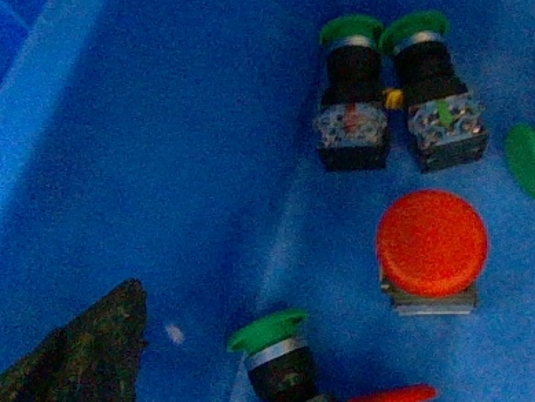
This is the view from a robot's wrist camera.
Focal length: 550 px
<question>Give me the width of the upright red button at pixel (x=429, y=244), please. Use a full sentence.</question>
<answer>The estimated width of the upright red button at pixel (x=429, y=244) is 0.040m.</answer>
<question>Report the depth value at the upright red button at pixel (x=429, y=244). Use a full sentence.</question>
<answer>The range from the camera to the upright red button at pixel (x=429, y=244) is 0.198m.</answer>
